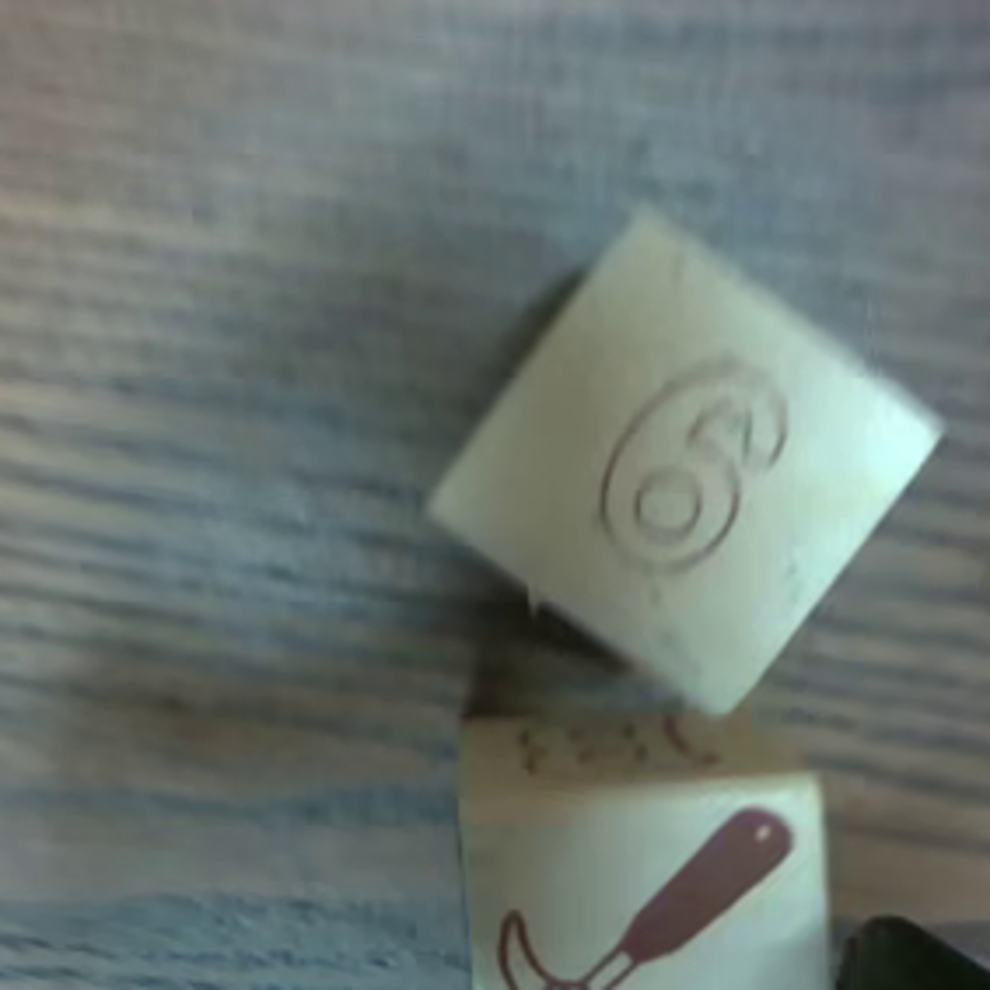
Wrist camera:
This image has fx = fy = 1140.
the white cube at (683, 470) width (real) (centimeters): 3
